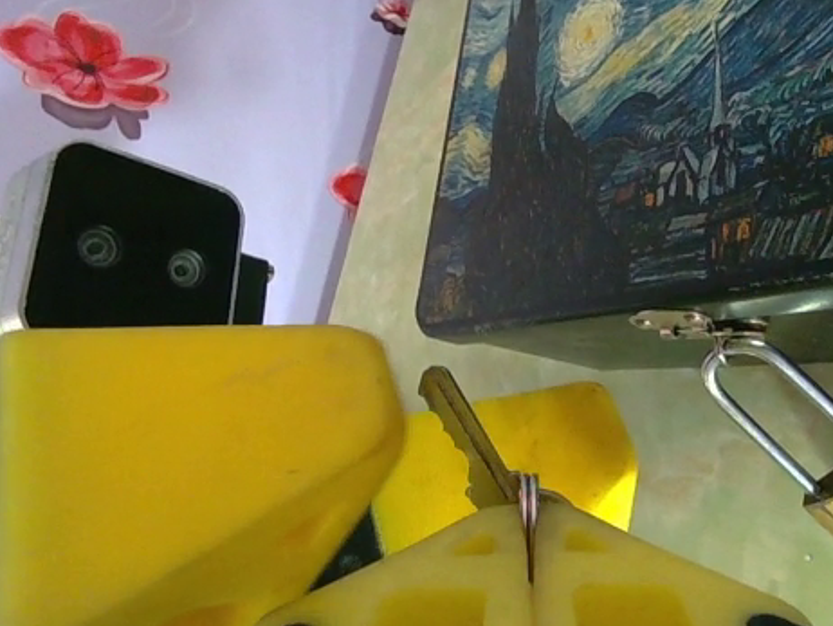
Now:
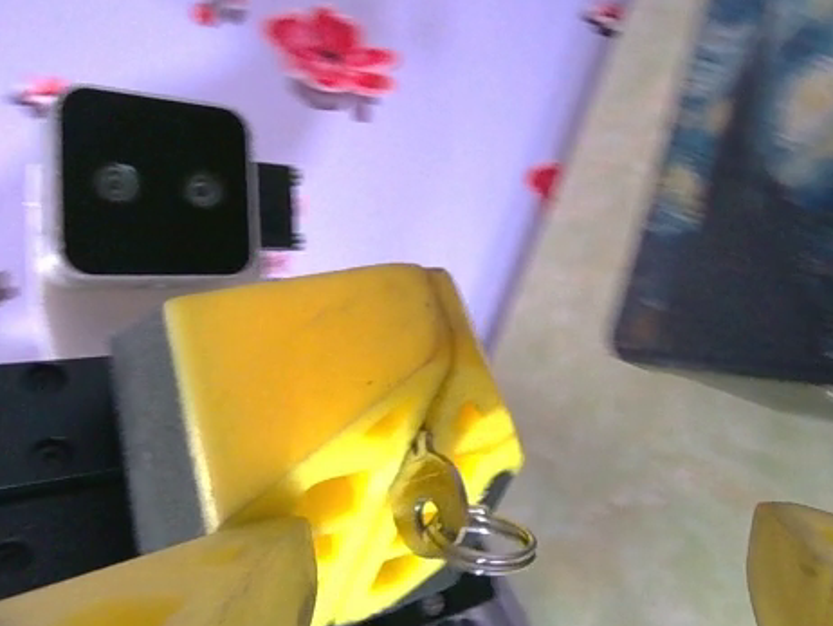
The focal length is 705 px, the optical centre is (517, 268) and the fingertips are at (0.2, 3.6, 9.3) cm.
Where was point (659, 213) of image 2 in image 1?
[452, 177]
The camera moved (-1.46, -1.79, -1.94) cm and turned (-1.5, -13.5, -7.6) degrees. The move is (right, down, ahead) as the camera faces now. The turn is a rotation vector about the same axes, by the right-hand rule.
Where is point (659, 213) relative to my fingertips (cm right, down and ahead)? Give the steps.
Same point in image 1: (452, 177)
Lens distortion: small
Corrected for the turn = (452, 177) rotated by (1.5, 13.5, 7.6) degrees = (633, 161)
Shift in y = 161 - 213 = -52 px
Pixels from centre = 161 - 268 = -107 px
Depth = (focal length · move down - pixels from centre · move ahead) / shift = (705 · (-1.79) - (-107) · (-1.94)) / (-52) = (-1261.95 - 207.58) / (-52) = -1469.53 / (-52) = 28.3 cm
Right of the camera = (x - centre x) · depth / focal length = (659 - 517) · 28.3 / 705 = 5.7 cm
Down from the camera = (y - centre y) · depth / focal length = (213 - 268) · 28.3 / 705 = -2.2 cm
From the fingertips = (right, down, depth) - fingertips = (5.7, -2.2, 28.3) - (0.2, 3.6, 9.3) = (5.5, -5.8, 19.0) cm
Is that point where the fingertips would close? no
